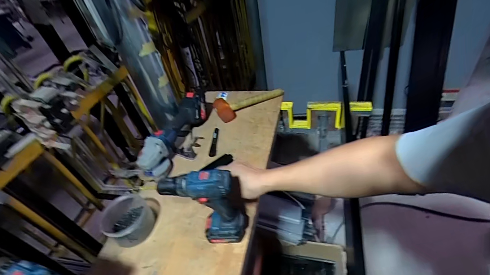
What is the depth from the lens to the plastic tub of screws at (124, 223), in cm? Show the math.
Edge pixels: (100, 220), (155, 220)
Actual size parallel to the image plane ~ 14.6 cm
Apparent size = 155 - 100 = 55 px
Focal length ~ 250 px
Distance = focal length * actual size / apparent size = 250 * 14.6 / 55 = 66.4 cm
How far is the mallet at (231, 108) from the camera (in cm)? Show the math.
Edge pixels: (221, 119), (281, 89)
Actual size parallel to the image plane ~ 27.4 cm
Apparent size = sqrt((281 - 221)**2 + (119 - 89)**2) = 67 px
Distance = focal length * actual size / apparent size = 250 * 27.4 / 67 = 102.2 cm
